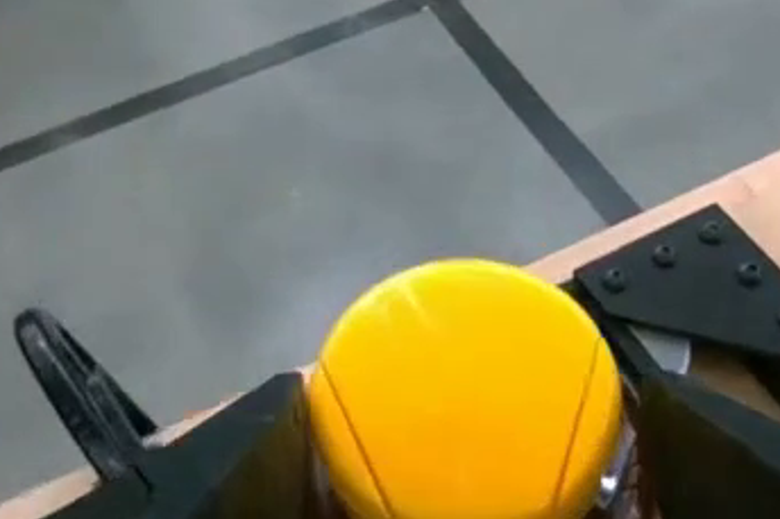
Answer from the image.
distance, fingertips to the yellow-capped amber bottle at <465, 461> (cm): 1.4
